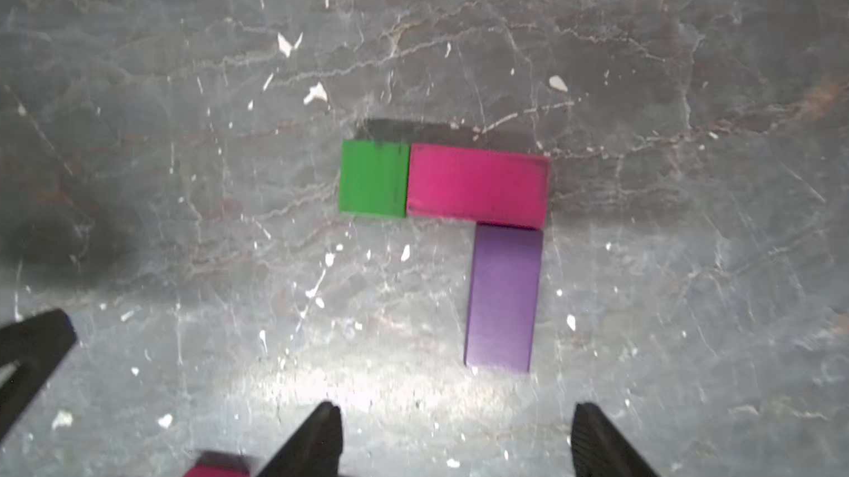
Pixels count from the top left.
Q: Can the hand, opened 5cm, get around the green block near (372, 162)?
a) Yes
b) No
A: a
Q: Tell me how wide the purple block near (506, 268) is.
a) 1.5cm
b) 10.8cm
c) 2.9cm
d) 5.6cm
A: c
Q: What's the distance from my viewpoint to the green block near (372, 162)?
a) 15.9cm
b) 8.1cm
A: a
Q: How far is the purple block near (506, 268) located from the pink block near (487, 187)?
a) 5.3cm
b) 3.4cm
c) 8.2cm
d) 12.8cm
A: b
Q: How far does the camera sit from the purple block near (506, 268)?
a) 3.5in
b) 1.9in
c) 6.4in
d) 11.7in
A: c
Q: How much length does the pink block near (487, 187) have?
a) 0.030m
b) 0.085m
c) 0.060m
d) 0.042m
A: c
